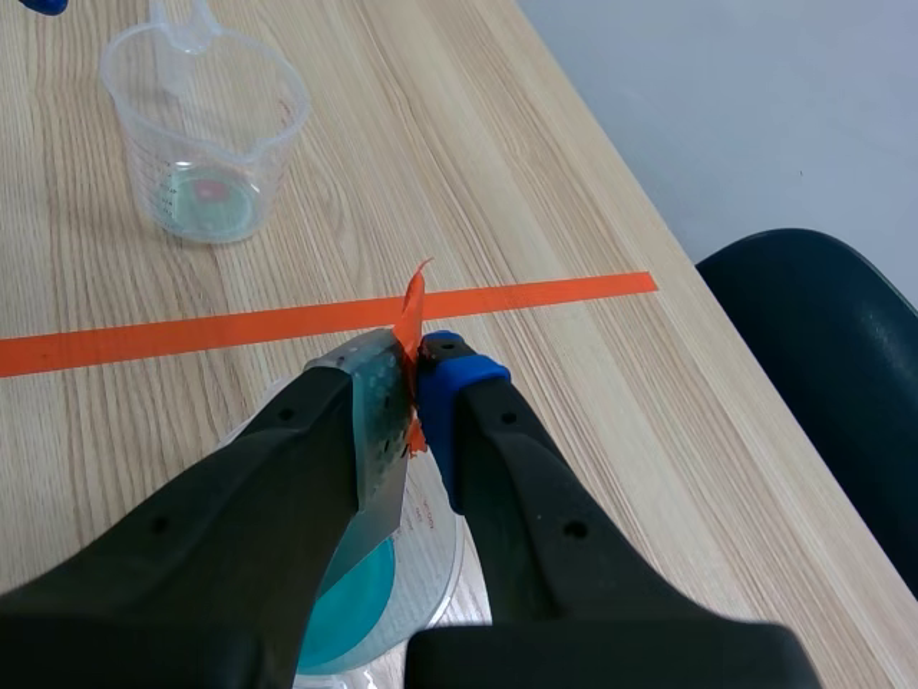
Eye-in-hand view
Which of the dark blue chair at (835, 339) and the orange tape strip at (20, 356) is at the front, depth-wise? the orange tape strip
